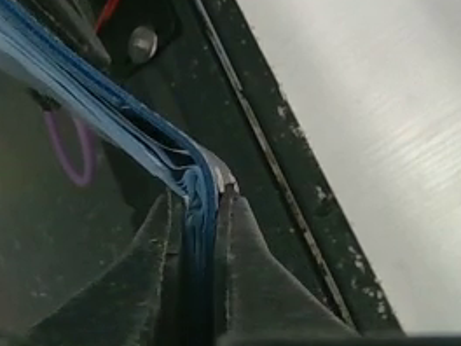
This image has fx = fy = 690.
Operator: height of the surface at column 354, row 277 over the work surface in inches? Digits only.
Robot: 0.0
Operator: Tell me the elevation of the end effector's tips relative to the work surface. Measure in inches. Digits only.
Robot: 10.1
